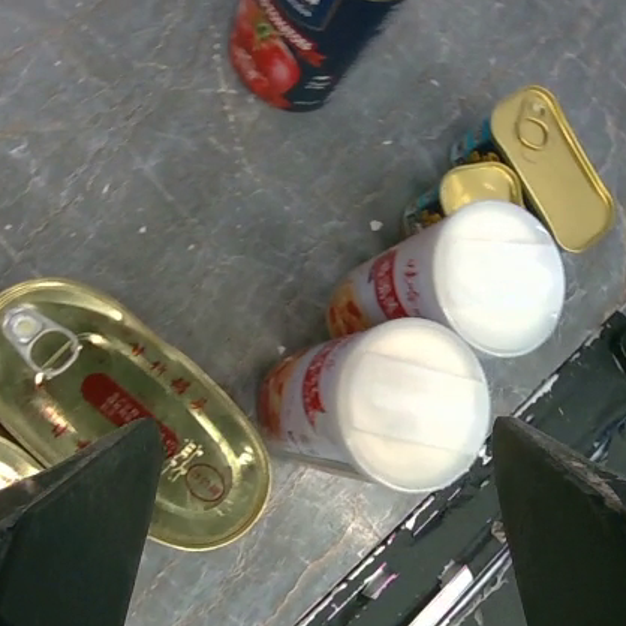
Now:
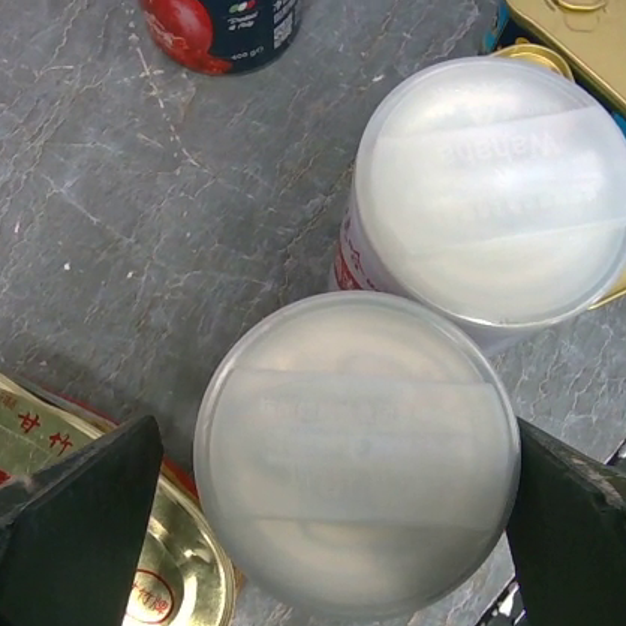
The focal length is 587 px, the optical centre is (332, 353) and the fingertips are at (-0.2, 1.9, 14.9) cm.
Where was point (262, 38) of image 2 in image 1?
[322, 96]
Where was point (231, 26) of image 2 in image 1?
[307, 85]
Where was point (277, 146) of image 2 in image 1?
[311, 174]
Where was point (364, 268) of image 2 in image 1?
[419, 303]
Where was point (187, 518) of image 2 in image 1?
[244, 435]
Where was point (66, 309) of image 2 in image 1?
[138, 263]
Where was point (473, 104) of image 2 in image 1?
[499, 229]
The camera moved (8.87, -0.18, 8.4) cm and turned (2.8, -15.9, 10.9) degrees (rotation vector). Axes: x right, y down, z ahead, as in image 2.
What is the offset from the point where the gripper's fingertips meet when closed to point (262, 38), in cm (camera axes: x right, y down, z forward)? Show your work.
Match in image 1: (322, 96)
Lens distortion: small
Without the rotation = (322, 96) rotated by (-2.8, 15.9, -10.9) degrees = (439, 115)
Shift in x = 439 - 262 = 177 px
Pixels from centre = 439 - 332 = 107 px
Depth = (focal length · move right - pixels from centre · move ahead) / shift = (587 · 8.87 - 107 · 8.4) / 177 = (5206.69 - 898.8) / 177 = 4307.89 / 177 = 24.3 cm
Right of the camera ≈ -2.9 cm
Down from the camera ≈ -13.2 cm
From the fingertips = (right, down, depth) - fingertips = (-2.9, -13.2, 24.3) - (-0.2, 1.9, 14.9) = (-2.7, -15.1, 9.4) cm
Is that point where the fingertips would close? no
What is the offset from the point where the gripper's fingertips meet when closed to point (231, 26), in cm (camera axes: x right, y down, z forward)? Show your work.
Match in image 1: (307, 85)
Lens distortion: small
Without the rotation = (307, 85) rotated by (-2.8, 15.9, -10.9) degrees = (422, 109)
Shift in x = 422 - 231 = 191 px
Pixels from centre = 422 - 332 = 90 px
Depth = (focal length · move right - pixels from centre · move ahead) / shift = (587 · 8.87 - 90 · 8.4) / 191 = (5206.69 - 756) / 191 = 4450.69 / 191 = 23.3 cm
Right of the camera ≈ -4.1 cm
Down from the camera ≈ -13.2 cm
From the fingertips = (right, down, depth) - fingertips = (-4.1, -13.2, 23.3) - (-0.2, 1.9, 14.9) = (-3.9, -15.1, 8.4) cm
Is that point where the fingertips would close? no
